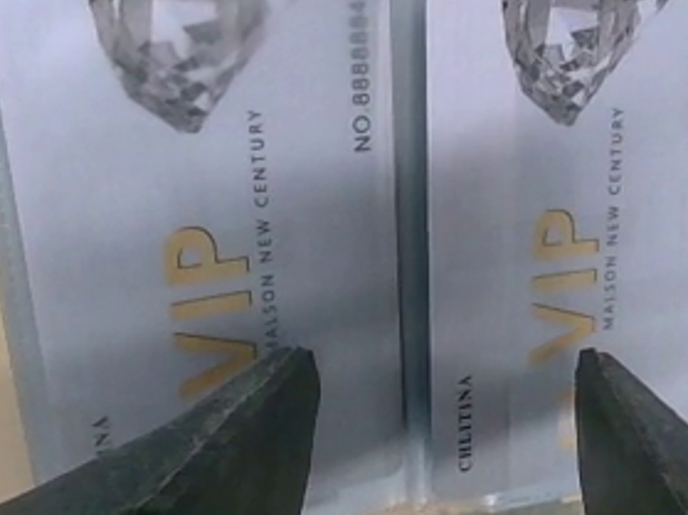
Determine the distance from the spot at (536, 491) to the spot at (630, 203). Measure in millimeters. 55 mm.
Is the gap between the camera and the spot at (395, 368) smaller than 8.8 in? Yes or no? Yes.
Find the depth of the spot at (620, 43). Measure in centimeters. 15.2 cm.
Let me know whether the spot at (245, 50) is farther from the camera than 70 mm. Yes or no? Yes.
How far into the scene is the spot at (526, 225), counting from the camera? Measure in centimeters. 15.6 cm.
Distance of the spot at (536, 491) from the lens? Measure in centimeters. 17.2 cm.
